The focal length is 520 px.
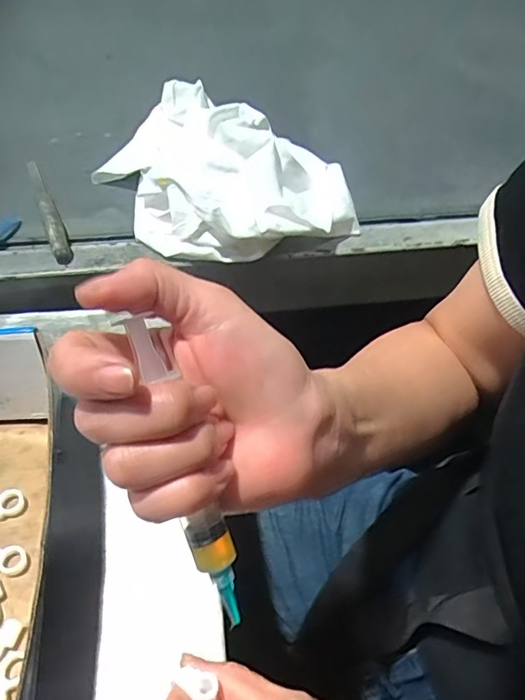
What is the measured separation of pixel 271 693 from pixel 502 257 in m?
0.244

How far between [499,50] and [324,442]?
33.05 inches

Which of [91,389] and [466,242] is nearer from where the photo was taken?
[91,389]

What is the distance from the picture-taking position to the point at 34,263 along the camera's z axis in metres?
0.496

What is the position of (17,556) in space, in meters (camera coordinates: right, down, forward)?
(-0.161, 0.135, 0.344)

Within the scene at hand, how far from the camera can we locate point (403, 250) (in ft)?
1.764

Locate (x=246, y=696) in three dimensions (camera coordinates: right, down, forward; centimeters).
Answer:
(-0.6, 13.1, 19.9)

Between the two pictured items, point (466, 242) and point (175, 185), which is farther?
point (466, 242)

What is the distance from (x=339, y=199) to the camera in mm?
542

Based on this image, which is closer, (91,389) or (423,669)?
(91,389)

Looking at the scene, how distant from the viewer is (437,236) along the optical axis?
0.547 metres

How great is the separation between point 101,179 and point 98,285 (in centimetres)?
45.4

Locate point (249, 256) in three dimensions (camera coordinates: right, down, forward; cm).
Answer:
(-1.3, -9.0, 50.9)

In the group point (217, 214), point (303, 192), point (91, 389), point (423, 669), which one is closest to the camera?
point (91, 389)

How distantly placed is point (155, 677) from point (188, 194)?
1.258ft

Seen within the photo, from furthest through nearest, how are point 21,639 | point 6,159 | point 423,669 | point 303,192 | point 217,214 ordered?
point 6,159 > point 303,192 > point 217,214 > point 423,669 > point 21,639

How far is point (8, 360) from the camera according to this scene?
0.379m

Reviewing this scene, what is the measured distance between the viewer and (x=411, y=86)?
776mm

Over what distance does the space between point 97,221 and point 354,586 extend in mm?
431

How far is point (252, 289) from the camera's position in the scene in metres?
0.523

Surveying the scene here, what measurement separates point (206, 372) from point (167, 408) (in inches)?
1.25

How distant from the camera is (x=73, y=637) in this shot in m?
0.333

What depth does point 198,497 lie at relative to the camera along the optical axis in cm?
18.4
